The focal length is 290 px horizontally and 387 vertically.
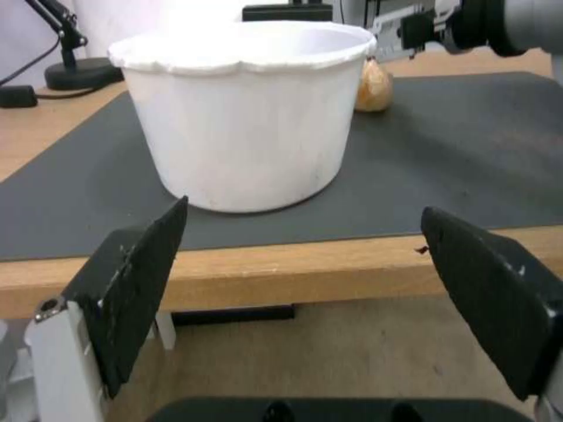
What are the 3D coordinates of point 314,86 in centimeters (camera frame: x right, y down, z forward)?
(2.2, -6.2, 18.9)

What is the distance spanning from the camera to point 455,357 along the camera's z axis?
100.2 centimetres

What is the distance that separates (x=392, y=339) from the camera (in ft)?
3.473

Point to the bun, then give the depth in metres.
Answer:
(374, 88), 0.376 metres

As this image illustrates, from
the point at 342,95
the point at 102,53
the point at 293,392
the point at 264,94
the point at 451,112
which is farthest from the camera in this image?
the point at 293,392

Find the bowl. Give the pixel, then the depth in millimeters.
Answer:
(246, 118), 188 millimeters

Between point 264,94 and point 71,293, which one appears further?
point 264,94

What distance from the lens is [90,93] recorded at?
1.717 feet

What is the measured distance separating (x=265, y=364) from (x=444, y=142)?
0.876 metres

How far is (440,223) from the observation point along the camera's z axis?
0.355 ft

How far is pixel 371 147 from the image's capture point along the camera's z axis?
318 millimetres

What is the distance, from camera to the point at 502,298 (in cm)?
7.9

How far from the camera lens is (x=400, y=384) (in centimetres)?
94.8

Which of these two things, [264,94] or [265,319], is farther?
[265,319]

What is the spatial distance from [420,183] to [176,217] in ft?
0.735

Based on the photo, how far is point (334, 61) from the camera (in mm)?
184

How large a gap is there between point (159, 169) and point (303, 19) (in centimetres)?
49.1

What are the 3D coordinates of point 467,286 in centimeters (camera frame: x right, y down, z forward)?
(6.2, 1.9, 9.4)

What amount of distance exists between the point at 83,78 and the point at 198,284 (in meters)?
0.529
